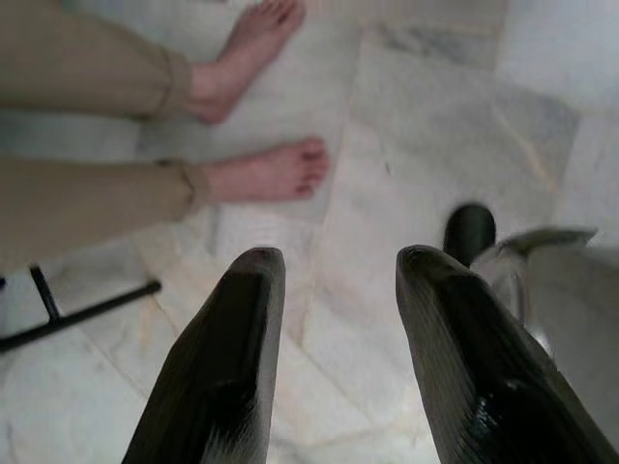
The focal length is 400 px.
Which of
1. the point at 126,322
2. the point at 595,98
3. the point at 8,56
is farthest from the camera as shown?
the point at 126,322

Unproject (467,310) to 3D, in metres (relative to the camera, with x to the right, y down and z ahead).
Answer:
(0.026, 0.014, 0.066)

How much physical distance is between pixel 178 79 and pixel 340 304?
1.395 ft

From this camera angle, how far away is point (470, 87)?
583 mm

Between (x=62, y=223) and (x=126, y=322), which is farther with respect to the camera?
(x=126, y=322)

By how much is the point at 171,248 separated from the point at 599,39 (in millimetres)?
757

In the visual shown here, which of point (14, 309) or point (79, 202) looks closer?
point (79, 202)

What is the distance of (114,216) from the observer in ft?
1.420

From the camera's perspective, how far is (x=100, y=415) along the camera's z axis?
84.2 centimetres

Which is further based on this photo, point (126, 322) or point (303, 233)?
point (126, 322)

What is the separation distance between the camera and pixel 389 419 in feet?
2.177

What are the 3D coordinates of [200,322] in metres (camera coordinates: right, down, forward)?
(-0.020, 0.016, 0.067)

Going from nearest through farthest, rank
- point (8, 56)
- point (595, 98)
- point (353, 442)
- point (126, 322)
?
point (8, 56) < point (595, 98) < point (353, 442) < point (126, 322)

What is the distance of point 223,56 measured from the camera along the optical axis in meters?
0.597

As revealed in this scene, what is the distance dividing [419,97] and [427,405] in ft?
1.928

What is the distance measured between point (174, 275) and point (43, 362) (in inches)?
16.36

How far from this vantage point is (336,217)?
648 mm

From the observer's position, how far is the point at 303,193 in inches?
25.37

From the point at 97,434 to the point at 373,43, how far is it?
0.969 metres

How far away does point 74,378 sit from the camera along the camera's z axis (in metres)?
0.846

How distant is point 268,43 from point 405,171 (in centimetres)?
29.5

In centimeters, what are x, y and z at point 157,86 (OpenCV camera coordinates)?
(-20.2, -18.5, 49.9)

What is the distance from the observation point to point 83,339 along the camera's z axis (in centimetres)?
82.8
